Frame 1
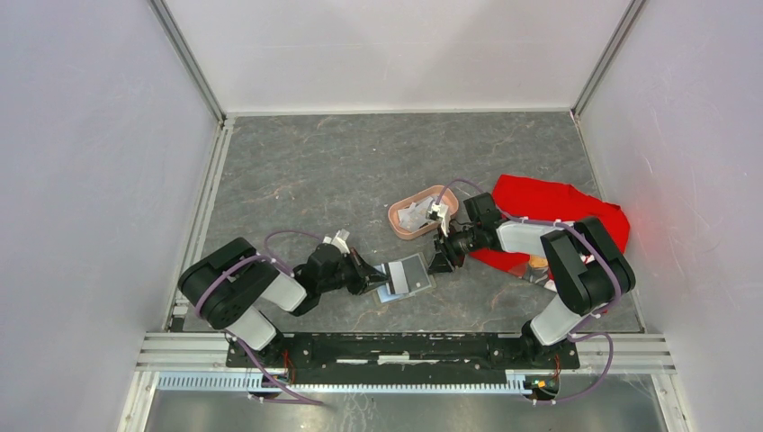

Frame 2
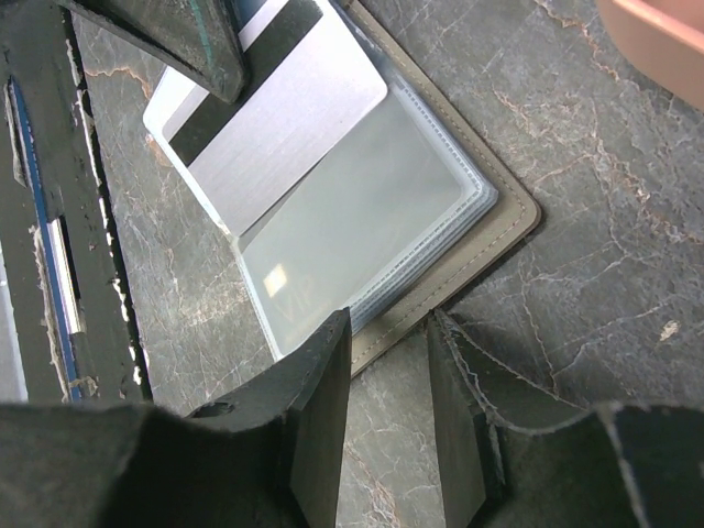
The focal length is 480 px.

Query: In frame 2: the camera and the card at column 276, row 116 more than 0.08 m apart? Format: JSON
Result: {"estimate": true}
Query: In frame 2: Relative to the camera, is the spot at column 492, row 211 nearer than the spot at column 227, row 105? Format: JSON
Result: {"estimate": true}
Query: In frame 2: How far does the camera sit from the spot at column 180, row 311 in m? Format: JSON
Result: {"estimate_m": 0.229}
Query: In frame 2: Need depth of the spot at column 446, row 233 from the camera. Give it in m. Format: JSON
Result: {"estimate_m": 0.141}
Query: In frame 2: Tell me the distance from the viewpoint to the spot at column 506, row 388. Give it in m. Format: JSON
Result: {"estimate_m": 0.081}
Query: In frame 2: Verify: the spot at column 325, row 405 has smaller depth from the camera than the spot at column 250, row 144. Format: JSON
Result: {"estimate": true}
